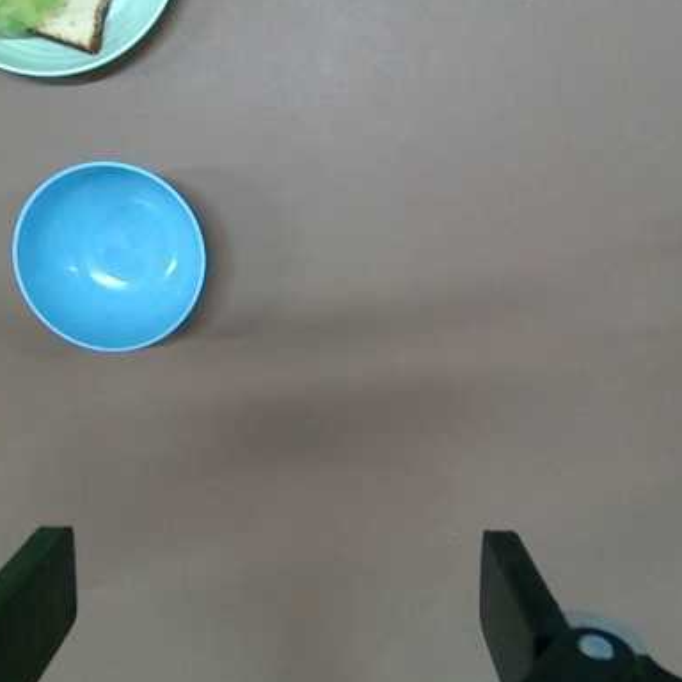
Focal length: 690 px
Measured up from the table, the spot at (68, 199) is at 3.6 centimetres.
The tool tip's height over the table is 38.0 centimetres.
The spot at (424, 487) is 0.0 centimetres above the table.
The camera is 53.0 centimetres above the table.
